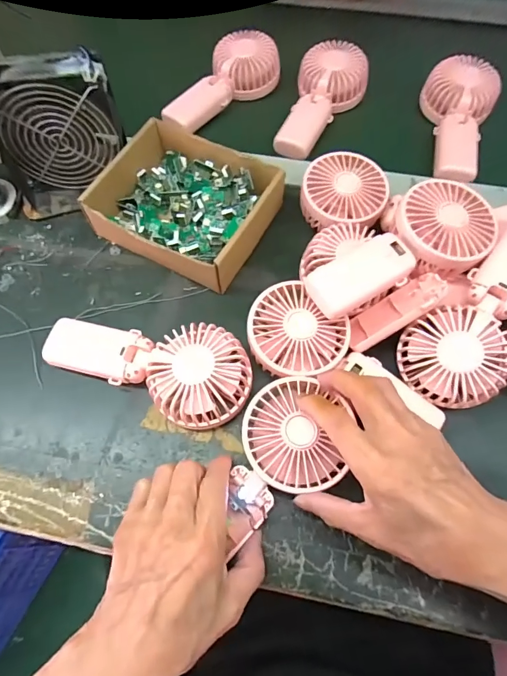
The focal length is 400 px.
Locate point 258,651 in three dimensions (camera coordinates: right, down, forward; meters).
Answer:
(0.005, 0.310, 0.391)

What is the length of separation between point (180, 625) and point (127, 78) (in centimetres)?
88.5

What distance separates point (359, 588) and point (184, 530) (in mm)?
147

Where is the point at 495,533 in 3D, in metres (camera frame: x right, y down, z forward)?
(0.141, 0.114, 0.231)

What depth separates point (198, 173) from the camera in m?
0.428

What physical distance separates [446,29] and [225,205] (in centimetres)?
51.7

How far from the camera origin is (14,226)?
44.0cm

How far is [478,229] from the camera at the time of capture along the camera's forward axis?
0.352 metres

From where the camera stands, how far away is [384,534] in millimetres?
250

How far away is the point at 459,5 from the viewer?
0.571 meters

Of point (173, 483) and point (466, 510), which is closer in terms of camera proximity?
point (466, 510)

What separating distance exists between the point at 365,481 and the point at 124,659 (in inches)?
6.89

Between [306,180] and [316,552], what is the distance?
0.344 metres

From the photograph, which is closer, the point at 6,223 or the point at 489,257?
the point at 489,257

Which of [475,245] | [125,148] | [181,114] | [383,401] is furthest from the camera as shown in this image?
[181,114]

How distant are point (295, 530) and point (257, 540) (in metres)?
0.037

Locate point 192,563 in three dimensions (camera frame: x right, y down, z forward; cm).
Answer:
(-3.8, 13.9, 24.5)

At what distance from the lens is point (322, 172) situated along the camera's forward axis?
410 millimetres

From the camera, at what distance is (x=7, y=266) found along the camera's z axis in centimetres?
41.5

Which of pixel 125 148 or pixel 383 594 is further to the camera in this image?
pixel 125 148

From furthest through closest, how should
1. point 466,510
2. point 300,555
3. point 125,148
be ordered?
point 125,148, point 300,555, point 466,510

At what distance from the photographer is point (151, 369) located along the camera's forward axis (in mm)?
332

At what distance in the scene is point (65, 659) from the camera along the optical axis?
23.2 cm
